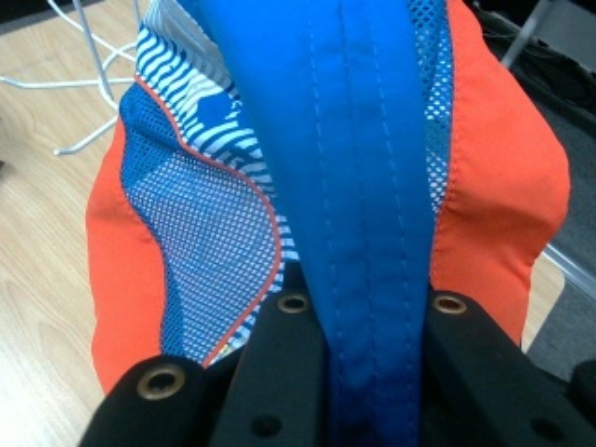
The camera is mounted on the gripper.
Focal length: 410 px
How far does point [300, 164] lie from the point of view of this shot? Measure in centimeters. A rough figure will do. Looks like 8 cm.
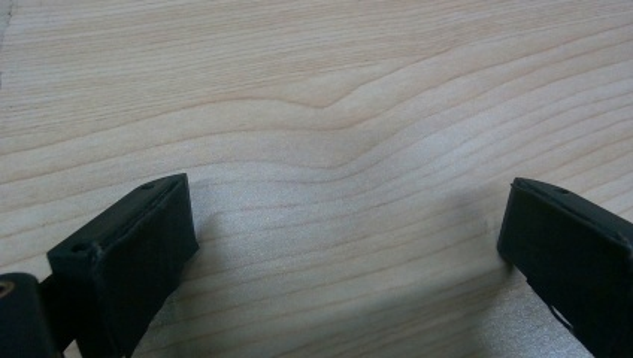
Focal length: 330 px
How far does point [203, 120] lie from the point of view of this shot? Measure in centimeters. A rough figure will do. Looks like 12 cm.
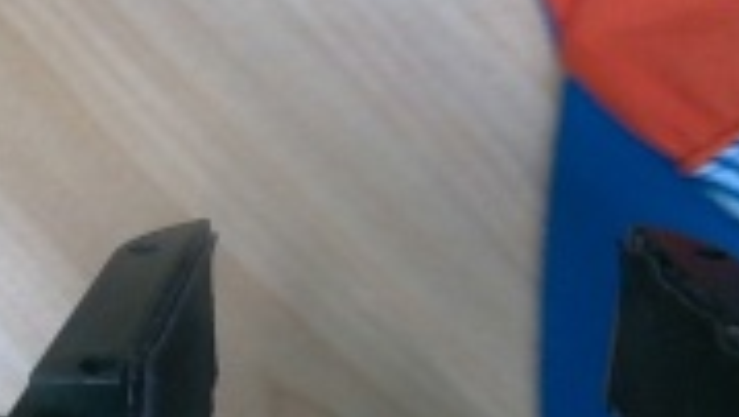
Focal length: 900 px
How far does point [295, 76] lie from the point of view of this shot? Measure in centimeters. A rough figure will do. Looks like 17 cm.
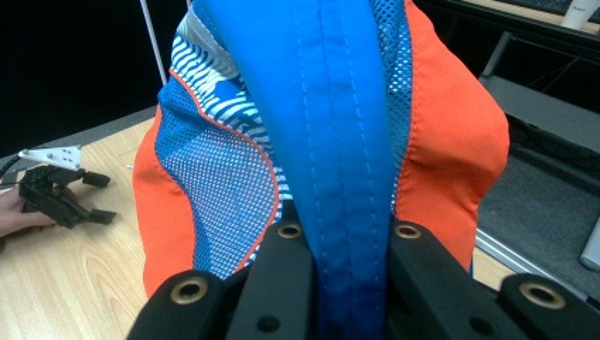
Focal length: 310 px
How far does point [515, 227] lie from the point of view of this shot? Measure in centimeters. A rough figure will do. Looks like 132 cm.
